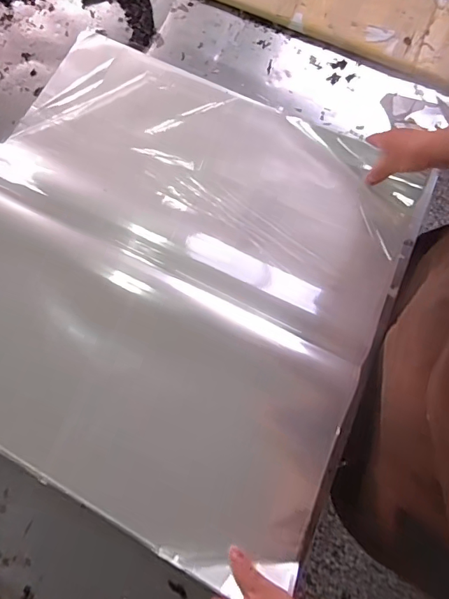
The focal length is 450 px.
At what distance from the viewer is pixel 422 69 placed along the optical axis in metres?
0.63

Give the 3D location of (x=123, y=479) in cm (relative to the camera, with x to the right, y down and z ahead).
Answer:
(-12.1, 18.4, 59.1)

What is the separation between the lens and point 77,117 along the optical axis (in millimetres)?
593

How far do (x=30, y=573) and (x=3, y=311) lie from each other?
0.28 metres

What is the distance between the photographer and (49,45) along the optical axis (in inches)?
24.40

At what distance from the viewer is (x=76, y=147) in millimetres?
588

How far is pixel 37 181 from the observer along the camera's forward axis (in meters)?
0.57

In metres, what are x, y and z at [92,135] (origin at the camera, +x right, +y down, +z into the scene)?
(-0.194, -0.239, 0.596)

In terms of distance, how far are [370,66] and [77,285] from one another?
21.71 inches

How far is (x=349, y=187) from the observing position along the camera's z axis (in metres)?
0.61

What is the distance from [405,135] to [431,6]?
277mm

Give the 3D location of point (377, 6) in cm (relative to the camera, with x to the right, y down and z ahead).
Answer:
(24.4, -46.3, 62.8)

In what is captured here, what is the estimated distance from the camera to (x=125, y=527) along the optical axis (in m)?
0.58

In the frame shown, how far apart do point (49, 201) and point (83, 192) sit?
0.158 ft

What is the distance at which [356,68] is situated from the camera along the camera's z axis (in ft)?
2.12

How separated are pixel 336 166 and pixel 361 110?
0.12 meters

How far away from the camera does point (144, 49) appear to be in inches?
24.04

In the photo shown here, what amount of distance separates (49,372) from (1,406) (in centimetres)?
6.2
